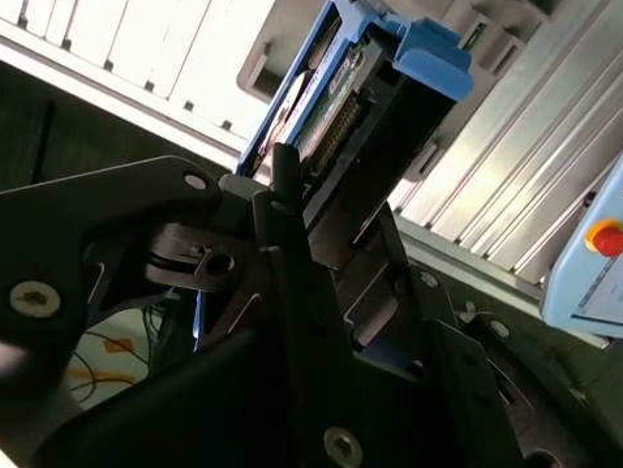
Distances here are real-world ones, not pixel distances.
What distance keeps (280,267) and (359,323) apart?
0.133 ft

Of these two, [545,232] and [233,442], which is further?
[545,232]

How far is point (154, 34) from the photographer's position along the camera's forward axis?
0.451 metres

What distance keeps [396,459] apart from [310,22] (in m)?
0.425

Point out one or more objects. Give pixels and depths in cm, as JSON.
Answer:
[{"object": "disk", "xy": [353, 90], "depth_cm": 13.8}]

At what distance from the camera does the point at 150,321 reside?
1480 millimetres

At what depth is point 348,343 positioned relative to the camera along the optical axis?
8.8 centimetres

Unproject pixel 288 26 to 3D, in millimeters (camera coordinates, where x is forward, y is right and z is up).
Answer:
(445, -20, 179)

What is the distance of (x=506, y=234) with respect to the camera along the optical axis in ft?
1.874

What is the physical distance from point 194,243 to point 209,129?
41.2 centimetres

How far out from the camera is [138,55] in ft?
1.508

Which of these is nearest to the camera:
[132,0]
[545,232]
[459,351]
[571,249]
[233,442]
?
[233,442]

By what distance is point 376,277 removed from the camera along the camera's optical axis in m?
0.131

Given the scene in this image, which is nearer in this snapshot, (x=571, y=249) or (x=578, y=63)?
(x=578, y=63)

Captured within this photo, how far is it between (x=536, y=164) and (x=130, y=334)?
130.5 cm

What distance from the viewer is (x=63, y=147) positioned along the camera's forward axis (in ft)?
4.457

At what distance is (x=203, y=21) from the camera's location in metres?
0.447

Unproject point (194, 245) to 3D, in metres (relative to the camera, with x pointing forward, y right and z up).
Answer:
(0.108, -0.025, -0.002)
